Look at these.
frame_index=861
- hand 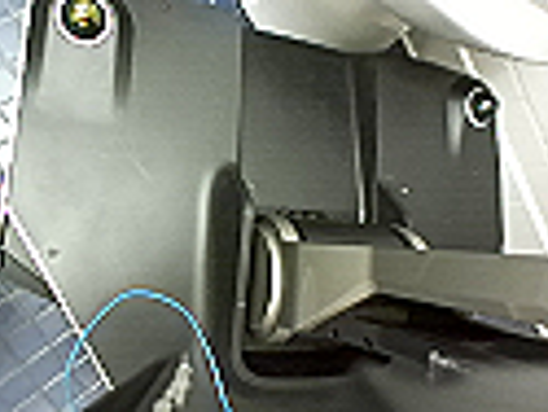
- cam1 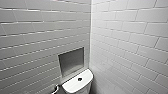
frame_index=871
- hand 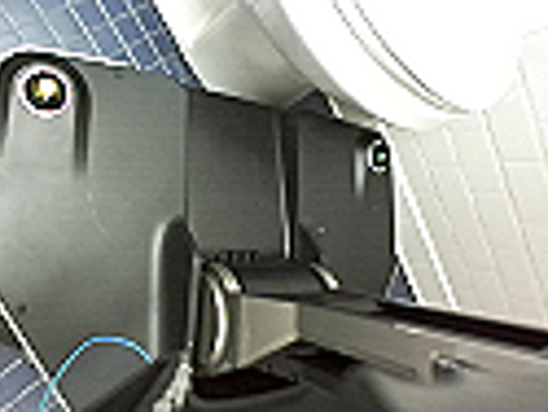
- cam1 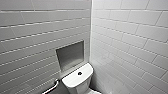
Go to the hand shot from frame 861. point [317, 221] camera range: 396 mm
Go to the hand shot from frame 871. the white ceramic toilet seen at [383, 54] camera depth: 476 mm
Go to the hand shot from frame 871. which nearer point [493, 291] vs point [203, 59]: point [203, 59]
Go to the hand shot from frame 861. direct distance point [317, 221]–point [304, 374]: 162 mm
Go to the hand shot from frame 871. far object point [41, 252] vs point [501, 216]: point [501, 216]
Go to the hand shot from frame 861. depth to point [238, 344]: 373 mm
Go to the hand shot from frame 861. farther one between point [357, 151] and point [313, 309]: point [357, 151]
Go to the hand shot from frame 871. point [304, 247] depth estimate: 604 mm
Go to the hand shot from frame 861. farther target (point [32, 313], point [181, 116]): point [32, 313]
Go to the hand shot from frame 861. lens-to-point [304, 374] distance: 410 mm
